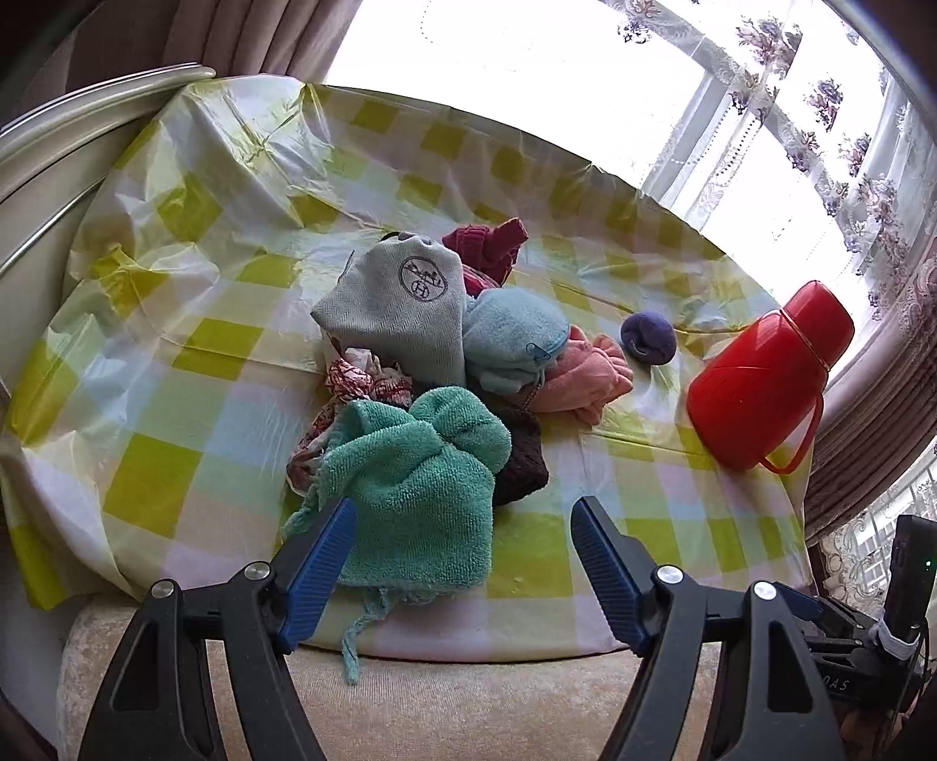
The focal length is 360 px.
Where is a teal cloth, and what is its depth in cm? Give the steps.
Location: (515, 331)
Edge pixels: (462, 341), (566, 341)
Size in the image = 566 − 462 = 104 px
Real size ≈ 7.1 cm
Distance from the camera = focal length × real size ÷ size in the image = 360 × 7.1 ÷ 104 = 24.6 cm
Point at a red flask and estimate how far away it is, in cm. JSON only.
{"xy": [766, 381], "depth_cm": 26.7}
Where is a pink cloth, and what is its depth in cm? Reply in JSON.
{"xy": [590, 376], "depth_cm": 25.1}
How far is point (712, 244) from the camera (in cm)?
53.1
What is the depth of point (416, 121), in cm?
40.7
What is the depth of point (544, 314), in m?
0.248
